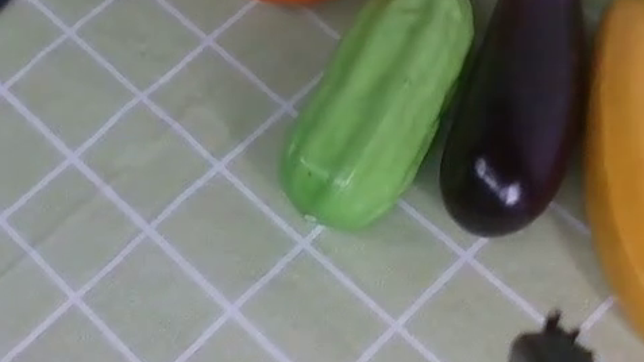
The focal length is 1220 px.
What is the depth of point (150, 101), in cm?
51.9
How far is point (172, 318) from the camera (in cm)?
47.1
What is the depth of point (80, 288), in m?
0.481
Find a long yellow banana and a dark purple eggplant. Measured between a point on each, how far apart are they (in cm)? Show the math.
Long yellow banana: pixel (637, 158), depth ≈ 44.5 cm
Dark purple eggplant: pixel (523, 77), depth ≈ 46.3 cm
Offset in the image plane ≈ 4.7 cm
Depth offset = 46.3 - 44.5 = 1.8 cm
Distance = sqrt(offset in the image plane^2 + depth offset^2) = sqrt(4.7^2 + 1.8^2) = 5.0 cm
